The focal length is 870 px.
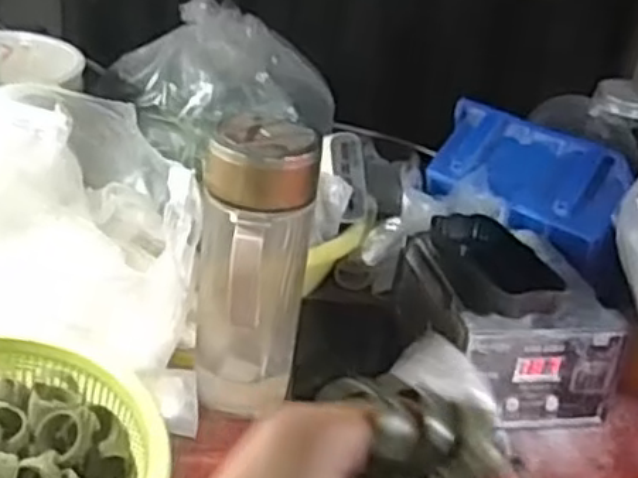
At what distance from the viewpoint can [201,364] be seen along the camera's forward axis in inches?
22.77

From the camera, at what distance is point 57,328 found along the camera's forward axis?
0.531m

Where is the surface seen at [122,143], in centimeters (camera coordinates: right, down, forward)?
(-12.7, -6.2, 55.7)

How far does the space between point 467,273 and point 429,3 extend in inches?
34.20

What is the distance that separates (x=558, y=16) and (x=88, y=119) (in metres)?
0.987

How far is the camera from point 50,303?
53.1 centimetres

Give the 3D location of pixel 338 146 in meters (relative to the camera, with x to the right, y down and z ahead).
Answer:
(0.015, -0.070, 0.657)

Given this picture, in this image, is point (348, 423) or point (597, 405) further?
point (597, 405)

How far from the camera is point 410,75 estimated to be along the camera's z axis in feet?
4.559

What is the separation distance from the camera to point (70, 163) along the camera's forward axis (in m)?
0.555

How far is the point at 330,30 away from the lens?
1353 millimetres

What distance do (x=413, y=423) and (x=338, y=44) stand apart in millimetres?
1158

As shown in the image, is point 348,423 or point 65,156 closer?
point 348,423

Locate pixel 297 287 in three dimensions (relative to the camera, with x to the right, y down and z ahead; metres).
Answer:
(-0.013, 0.031, 0.548)

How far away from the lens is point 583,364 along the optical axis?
57.5cm

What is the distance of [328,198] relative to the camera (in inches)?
25.30

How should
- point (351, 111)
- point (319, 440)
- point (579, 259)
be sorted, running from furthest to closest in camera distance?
1. point (351, 111)
2. point (579, 259)
3. point (319, 440)

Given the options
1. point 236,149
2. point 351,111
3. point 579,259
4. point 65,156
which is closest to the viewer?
point 236,149

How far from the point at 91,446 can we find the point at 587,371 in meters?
0.321

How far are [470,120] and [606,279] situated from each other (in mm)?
172

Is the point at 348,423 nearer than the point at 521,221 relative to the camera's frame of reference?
Yes

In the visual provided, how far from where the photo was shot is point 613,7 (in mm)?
1341

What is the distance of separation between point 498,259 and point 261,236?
19.9 cm
